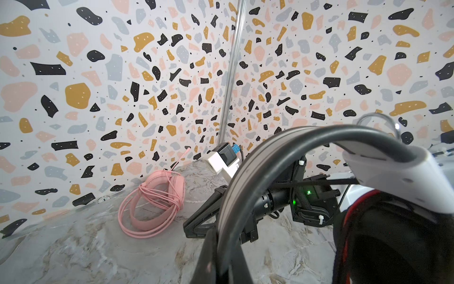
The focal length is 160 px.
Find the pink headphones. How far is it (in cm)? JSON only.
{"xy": [168, 199], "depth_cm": 52.6}
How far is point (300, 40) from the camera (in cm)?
64.5
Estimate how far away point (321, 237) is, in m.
0.59
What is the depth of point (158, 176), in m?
0.56
